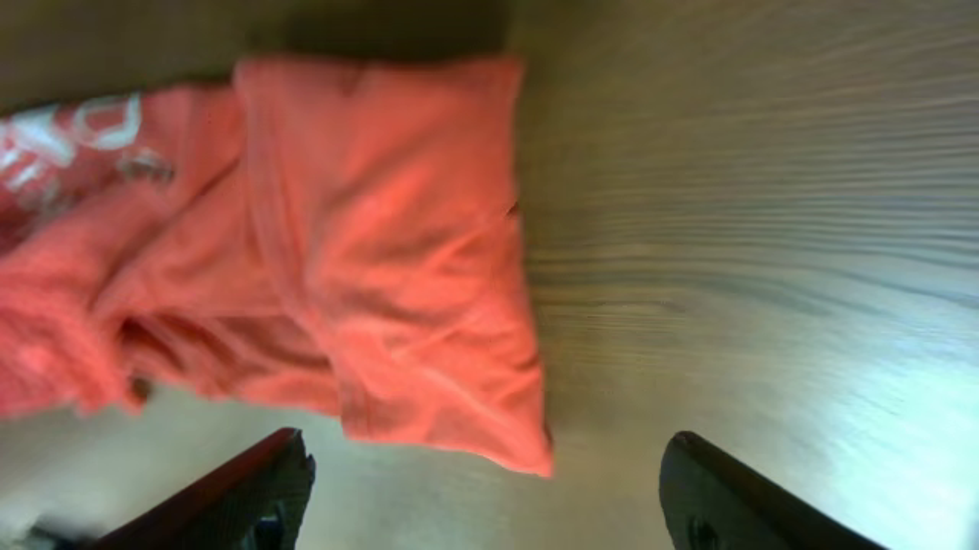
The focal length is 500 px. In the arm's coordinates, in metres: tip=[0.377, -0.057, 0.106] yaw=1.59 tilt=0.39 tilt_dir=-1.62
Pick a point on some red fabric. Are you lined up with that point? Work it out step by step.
Red fabric: at (260, 257)
Spot straight below the gripper: (599, 255)
Gap right in the picture ≈ -0.157 m
Gap up in the picture ≈ -0.018 m
Picture right, in the arm's axes = (cos(yaw), sin(yaw)) = (cos(1.59), sin(1.59)) = (-0.019, 1.000)
Picture up, in the arm's axes = (-sin(yaw), cos(yaw)) = (-1.000, -0.019)
Move = gap right · picture right + gap up · picture up = -0.157 · (-0.019, 1.000) + (-0.018) · (-1.000, -0.019) = (0.021, -0.157) m
New position = tip + move = (0.377, -0.057) + (0.021, -0.157) = (0.398, -0.214) m
Distance to move = √(0.021² + (-0.157)²) = 0.158 m
Lined up (within 0.02 m)? 0.158 ≥ 0.02, so no
